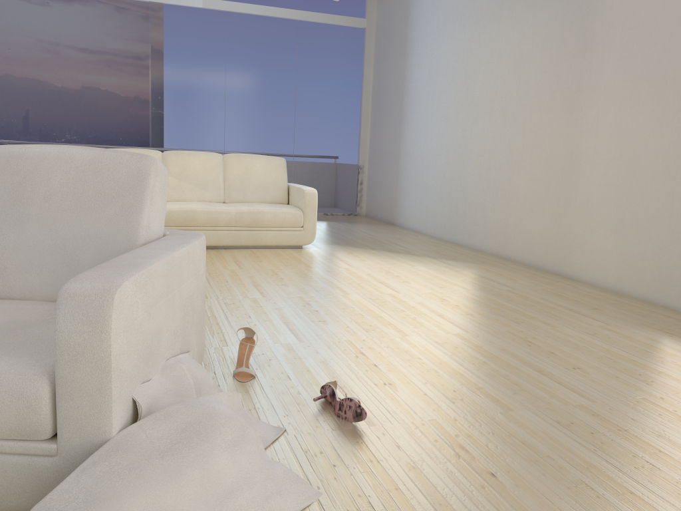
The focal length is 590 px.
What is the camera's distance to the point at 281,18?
8.20 m

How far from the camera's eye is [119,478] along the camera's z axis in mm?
1197

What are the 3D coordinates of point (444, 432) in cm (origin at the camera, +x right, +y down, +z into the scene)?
(34, 57, 191)

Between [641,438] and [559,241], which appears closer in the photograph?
[641,438]

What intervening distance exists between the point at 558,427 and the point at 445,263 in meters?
3.20

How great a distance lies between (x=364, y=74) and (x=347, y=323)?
20.7 ft

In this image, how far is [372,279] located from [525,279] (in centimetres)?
124

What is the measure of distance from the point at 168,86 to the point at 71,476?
7418 millimetres

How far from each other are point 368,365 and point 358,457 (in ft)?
2.58

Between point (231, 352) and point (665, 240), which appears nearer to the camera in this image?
point (231, 352)

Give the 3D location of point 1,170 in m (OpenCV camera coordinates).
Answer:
(-1.07, -0.27, 1.86)

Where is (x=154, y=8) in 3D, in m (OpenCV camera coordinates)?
(-2.42, -3.21, 7.67)

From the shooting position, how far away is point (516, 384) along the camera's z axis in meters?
2.36

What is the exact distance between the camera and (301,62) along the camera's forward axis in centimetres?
839

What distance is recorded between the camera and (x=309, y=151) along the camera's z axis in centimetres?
864

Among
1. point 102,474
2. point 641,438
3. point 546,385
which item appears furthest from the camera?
point 546,385

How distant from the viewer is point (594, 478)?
1674mm

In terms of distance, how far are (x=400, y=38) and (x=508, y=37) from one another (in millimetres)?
2536

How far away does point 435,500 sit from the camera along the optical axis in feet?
5.01

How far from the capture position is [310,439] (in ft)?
5.98

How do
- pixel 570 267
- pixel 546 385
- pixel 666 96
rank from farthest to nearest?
pixel 570 267
pixel 666 96
pixel 546 385

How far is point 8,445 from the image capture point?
1.30m

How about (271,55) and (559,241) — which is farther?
(271,55)
